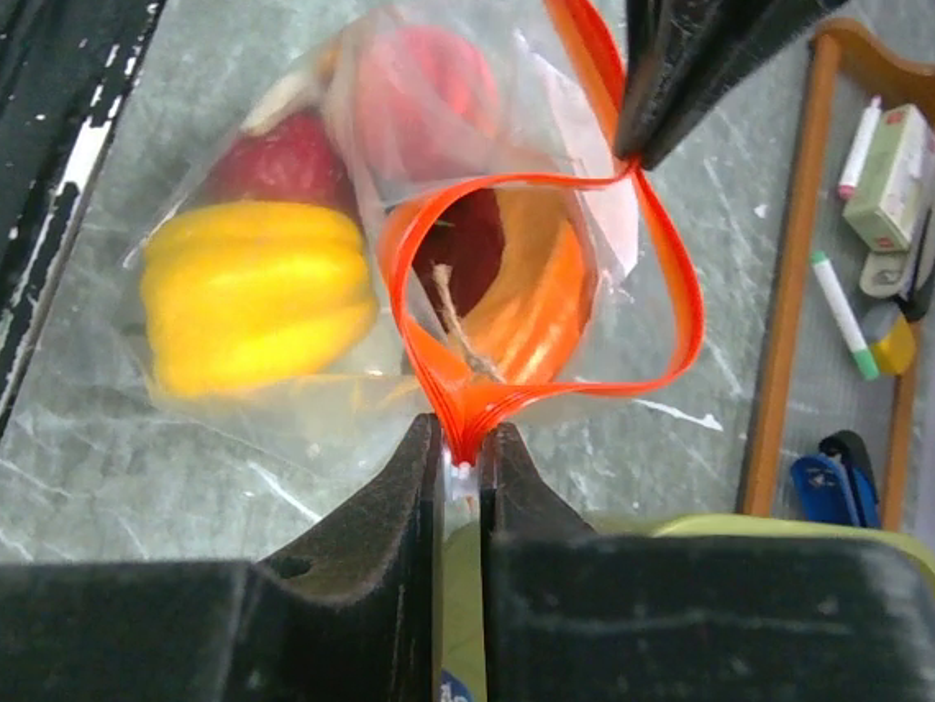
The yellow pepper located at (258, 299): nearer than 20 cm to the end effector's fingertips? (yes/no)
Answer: yes
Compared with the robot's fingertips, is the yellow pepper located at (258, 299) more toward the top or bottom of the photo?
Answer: top
